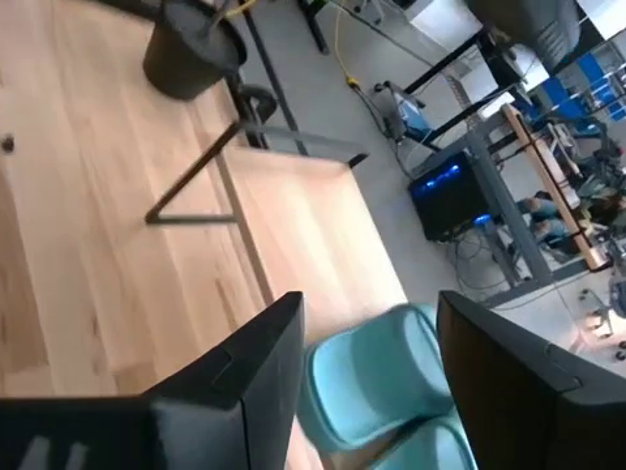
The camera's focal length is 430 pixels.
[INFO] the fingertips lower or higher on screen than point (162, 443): higher
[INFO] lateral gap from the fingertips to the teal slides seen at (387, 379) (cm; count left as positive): -3
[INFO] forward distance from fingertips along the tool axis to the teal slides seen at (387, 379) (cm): 18
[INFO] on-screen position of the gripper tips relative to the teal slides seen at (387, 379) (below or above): above
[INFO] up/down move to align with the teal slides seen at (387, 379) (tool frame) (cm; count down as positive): 17
